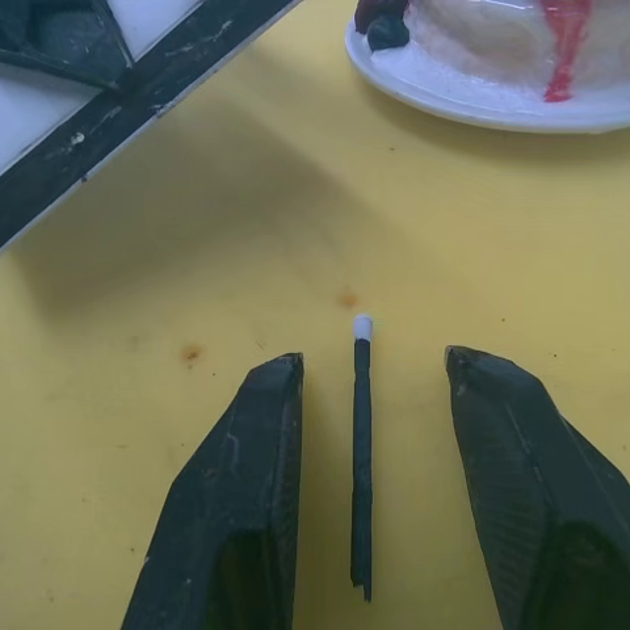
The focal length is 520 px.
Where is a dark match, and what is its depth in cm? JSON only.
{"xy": [362, 446], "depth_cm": 9.8}
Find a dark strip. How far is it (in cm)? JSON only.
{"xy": [125, 124], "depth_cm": 10.5}
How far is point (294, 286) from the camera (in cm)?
12.4
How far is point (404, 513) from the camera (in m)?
0.089
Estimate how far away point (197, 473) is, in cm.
6.7
